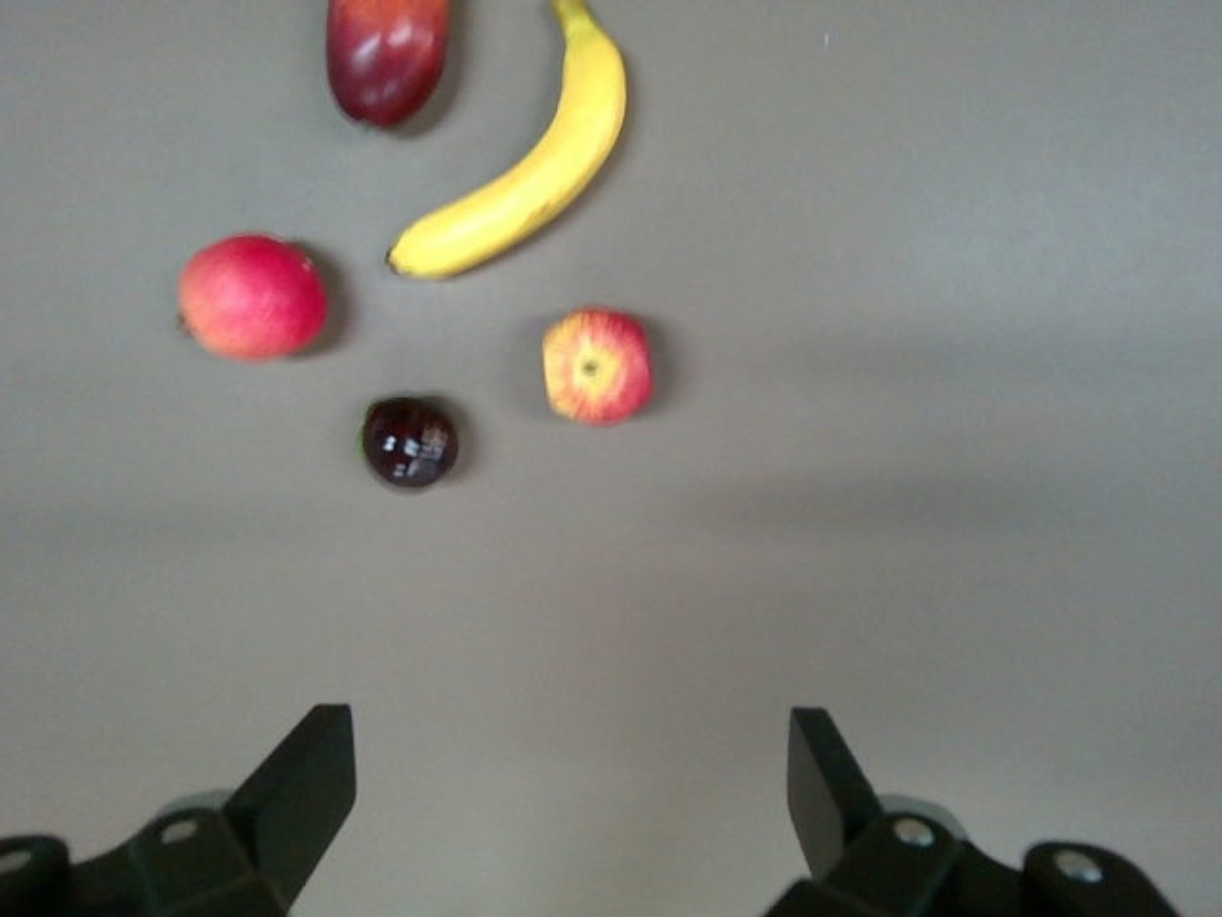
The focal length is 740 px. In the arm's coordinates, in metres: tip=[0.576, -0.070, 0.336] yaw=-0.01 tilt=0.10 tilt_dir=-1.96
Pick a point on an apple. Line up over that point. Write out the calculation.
Apple: pixel (596, 365)
Spot straight below the gripper: (621, 465)
Gap right in the picture ≈ -0.011 m
Gap up in the picture ≈ 0.071 m
Picture right, in the arm's axes = (cos(yaw), sin(yaw)) = (cos(-0.01), sin(-0.01)) = (1.000, -0.010)
Picture up, in the arm's axes = (-sin(yaw), cos(yaw)) = (0.010, 1.000)
Move = gap right · picture right + gap up · picture up = -0.011 · (1.000, -0.010) + 0.071 · (0.010, 1.000) = (-0.010, 0.071) m
Target = tip + move = (0.576, -0.070) + (-0.010, 0.071) = (0.566, 0.001) m
Length of the move = √((-0.010)² + 0.071²) = 0.072 m
Lined up before the move (within 0.02 m)? 0.072 ≥ 0.02, so no
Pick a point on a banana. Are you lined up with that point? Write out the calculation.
Banana: pixel (529, 169)
Spot straight below the gripper: (621, 465)
Gap right in the picture ≈ -0.049 m
Gap up in the picture ≈ 0.184 m
Picture right, in the arm's axes = (cos(yaw), sin(yaw)) = (cos(-0.01), sin(-0.01)) = (1.000, -0.010)
Picture up, in the arm's axes = (-sin(yaw), cos(yaw)) = (0.010, 1.000)
Move = gap right · picture right + gap up · picture up = -0.049 · (1.000, -0.010) + 0.184 · (0.010, 1.000) = (-0.047, 0.184) m
Target = tip + move = (0.576, -0.070) + (-0.047, 0.184) = (0.529, 0.114) m
Length of the move = √((-0.047)² + 0.184²) = 0.190 m
Lined up (within 0.02 m)? 0.190 ≥ 0.02, so no
